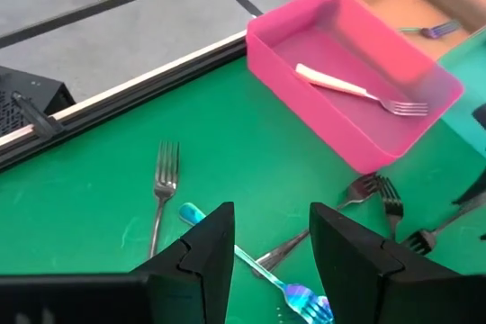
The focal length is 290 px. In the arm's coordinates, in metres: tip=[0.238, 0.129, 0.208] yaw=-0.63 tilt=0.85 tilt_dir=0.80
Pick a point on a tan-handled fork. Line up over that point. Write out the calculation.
Tan-handled fork: pixel (414, 109)
Where the gripper would land: (224, 282)
Gap right in the picture ~ 0.277 m
Gap up in the picture ~ 0.244 m
Picture right, in the arm's axes = (cos(yaw), sin(yaw)) = (cos(-0.63), sin(-0.63)) = (0.808, -0.589)
Picture up, in the arm's axes = (-sin(yaw), cos(yaw)) = (0.589, 0.808)
Move = gap right * picture right + gap up * picture up = 0.277 * (0.808, -0.589) + 0.244 * (0.589, 0.808) = (0.368, 0.034) m
Target = tip + move = (0.238, 0.129) + (0.368, 0.034) = (0.606, 0.163) m
Distance to move = sqrt(0.368**2 + 0.034**2) = 0.370 m
Lined up to begin with (within 0.02 m)? 0.370 >= 0.02, so no
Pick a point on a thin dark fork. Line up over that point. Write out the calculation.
Thin dark fork: pixel (167, 156)
Where the gripper would land: (224, 282)
Gap right in the picture ~ -0.071 m
Gap up in the picture ~ 0.136 m
Picture right, in the arm's axes = (cos(yaw), sin(yaw)) = (cos(-0.63), sin(-0.63)) = (0.808, -0.589)
Picture up, in the arm's axes = (-sin(yaw), cos(yaw)) = (0.589, 0.808)
Move = gap right * picture right + gap up * picture up = -0.071 * (0.808, -0.589) + 0.136 * (0.589, 0.808) = (0.023, 0.152) m
Target = tip + move = (0.238, 0.129) + (0.023, 0.152) = (0.261, 0.281) m
Distance to move = sqrt(0.023**2 + 0.152**2) = 0.154 m
Lined up to begin with (within 0.02 m)? 0.154 >= 0.02, so no
